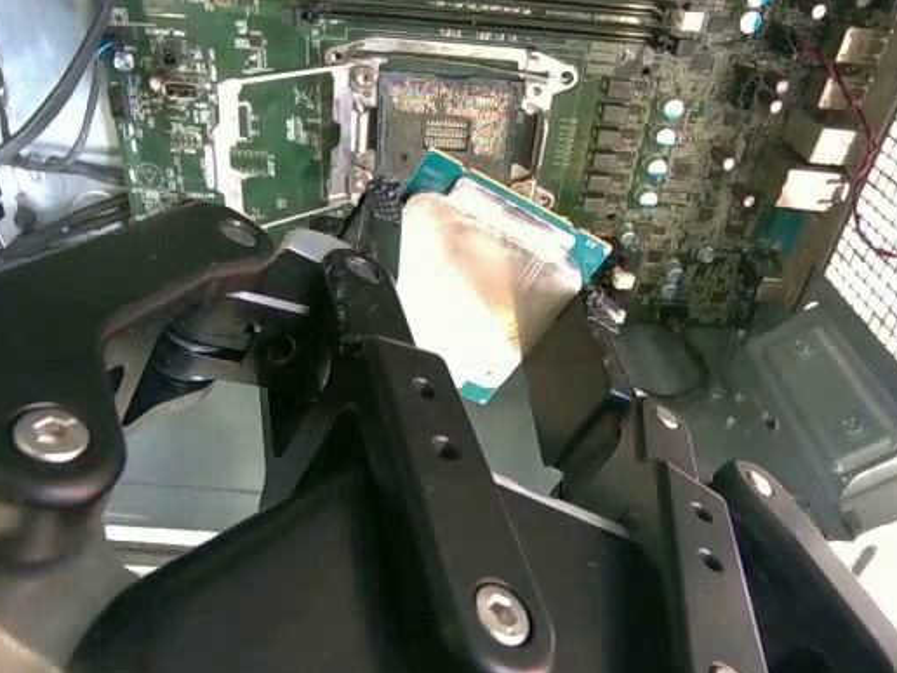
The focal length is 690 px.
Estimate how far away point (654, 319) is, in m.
0.35
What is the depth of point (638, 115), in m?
0.29
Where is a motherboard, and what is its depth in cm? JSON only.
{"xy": [602, 56], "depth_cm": 27.6}
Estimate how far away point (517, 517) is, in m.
0.08
